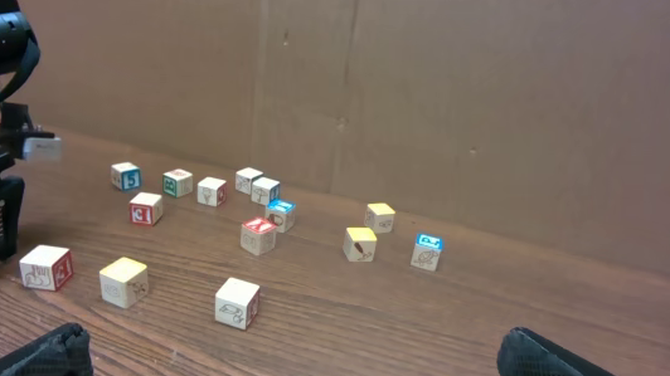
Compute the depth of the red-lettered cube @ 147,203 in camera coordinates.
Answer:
49.4 centimetres
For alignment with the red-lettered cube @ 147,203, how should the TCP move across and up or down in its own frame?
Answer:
19.3 centimetres to the left / 14.0 centimetres down
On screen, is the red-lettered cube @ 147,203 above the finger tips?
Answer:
yes
